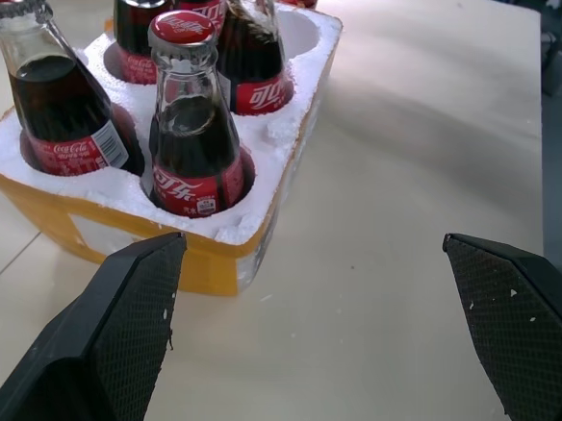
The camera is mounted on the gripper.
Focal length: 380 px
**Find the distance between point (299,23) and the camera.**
Close to 32.5 centimetres.

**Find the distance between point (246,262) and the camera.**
Close to 22.5 centimetres.

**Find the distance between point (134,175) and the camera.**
Close to 20.9 centimetres.

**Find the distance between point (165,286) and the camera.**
Close to 8.6 centimetres.

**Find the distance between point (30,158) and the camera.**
Close to 20.9 centimetres.

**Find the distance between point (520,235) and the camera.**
Close to 32.3 centimetres.

